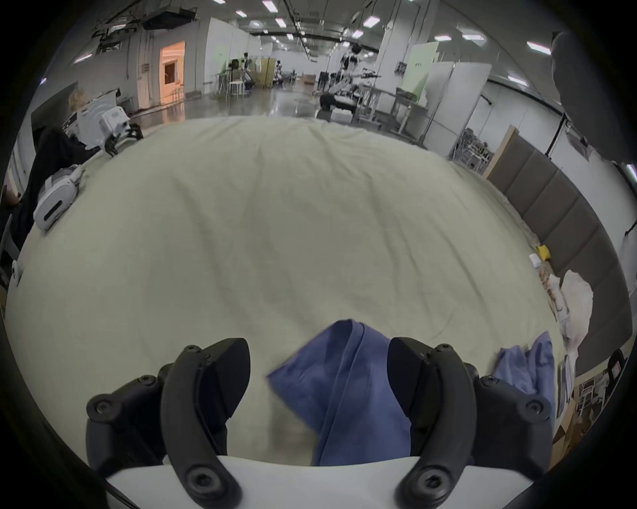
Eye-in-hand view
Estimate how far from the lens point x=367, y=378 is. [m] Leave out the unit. 0.130
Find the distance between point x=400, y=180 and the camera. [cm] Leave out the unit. 36.3
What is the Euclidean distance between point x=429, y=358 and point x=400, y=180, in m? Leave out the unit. 0.384
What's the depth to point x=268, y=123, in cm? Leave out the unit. 47.2
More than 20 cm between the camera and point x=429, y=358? no
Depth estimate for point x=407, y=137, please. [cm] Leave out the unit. 272.8
